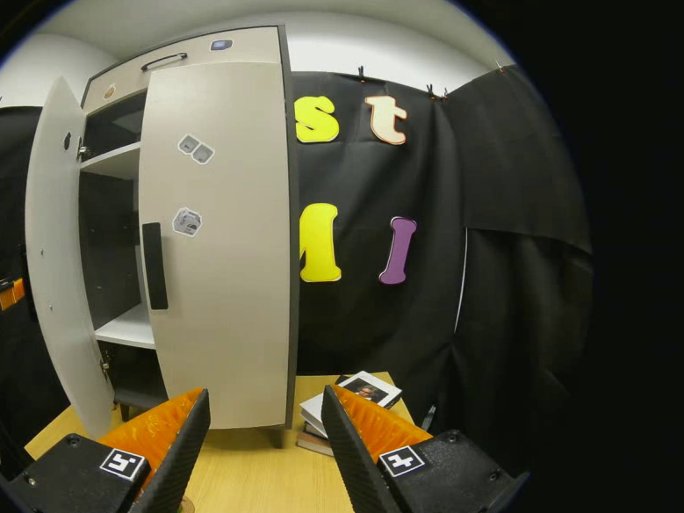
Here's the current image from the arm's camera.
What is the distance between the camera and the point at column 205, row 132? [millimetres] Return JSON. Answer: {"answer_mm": 338}
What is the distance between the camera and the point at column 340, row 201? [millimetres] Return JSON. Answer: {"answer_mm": 891}
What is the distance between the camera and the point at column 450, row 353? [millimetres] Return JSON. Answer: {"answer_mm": 1031}
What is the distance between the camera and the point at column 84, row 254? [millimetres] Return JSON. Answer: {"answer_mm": 375}
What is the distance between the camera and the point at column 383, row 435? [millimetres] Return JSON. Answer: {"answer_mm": 87}
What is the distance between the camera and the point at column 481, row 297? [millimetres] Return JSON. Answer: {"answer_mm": 903}
